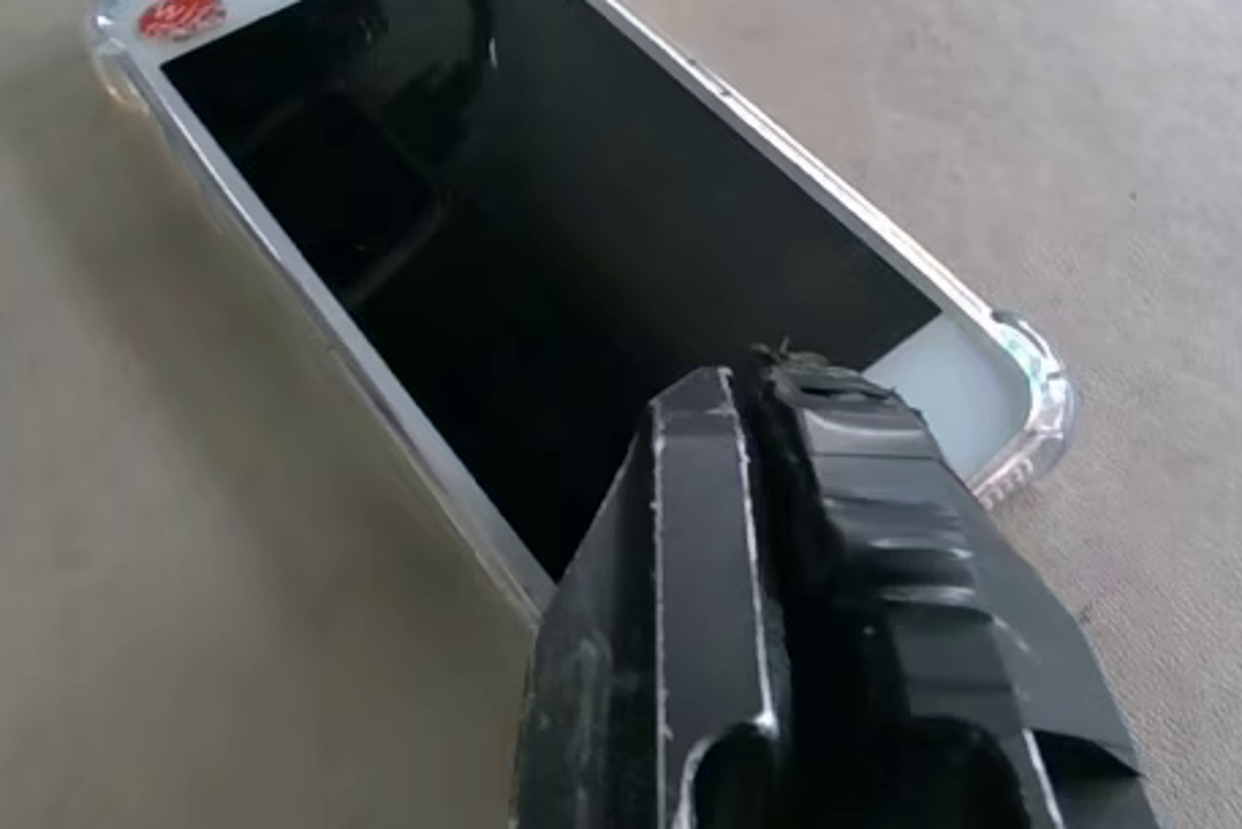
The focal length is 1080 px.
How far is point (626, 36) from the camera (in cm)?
14.7
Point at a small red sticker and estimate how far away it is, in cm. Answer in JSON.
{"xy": [180, 14], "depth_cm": 14.9}
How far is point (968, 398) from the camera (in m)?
0.117
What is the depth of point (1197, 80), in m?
0.152
